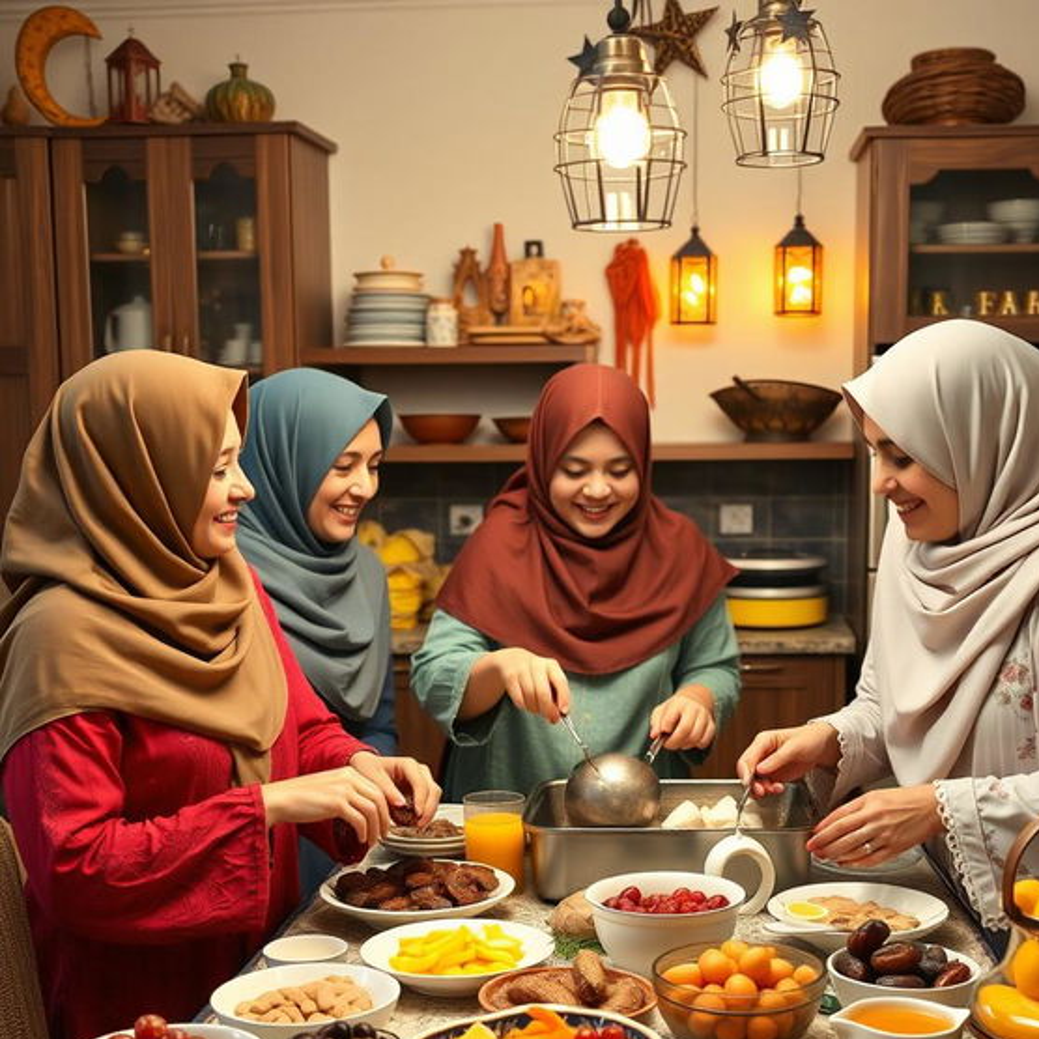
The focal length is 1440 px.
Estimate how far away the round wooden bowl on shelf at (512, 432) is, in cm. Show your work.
Endpoints: (492, 422), (531, 422)
Physical span ≈ 11.9 cm
Apparent span = 531 − 492 = 39 px
Depth = focal length × physical span / apparent span = 1440 × 11.9 / 39 = 439.4 cm
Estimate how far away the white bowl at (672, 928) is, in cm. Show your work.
Endpoints: (586, 903), (747, 903)
Physical span ≈ 18.0 cm
Apparent span = 747 − 586 = 161 px
Depth = focal length × physical span / apparent span = 1440 × 18.0 / 161 = 161.0 cm
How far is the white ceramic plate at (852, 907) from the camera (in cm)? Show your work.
Endpoints: (766, 924), (950, 913)
Physical span ≈ 23.2 cm
Apparent span = √((950 − 766)² + (924 − 913)²) = 184 px
Depth = focal length × physical span / apparent span = 1440 × 23.2 / 184 = 181.6 cm
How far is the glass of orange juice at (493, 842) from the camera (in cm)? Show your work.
Endpoints: (516, 794), (517, 883)
Physical span ≈ 12.5 cm
Apparent span = √((517 − 516)² + (883 − 794)²) = 89 px
Depth = focal length × physical span / apparent span = 1440 × 12.5 / 89 = 202.2 cm
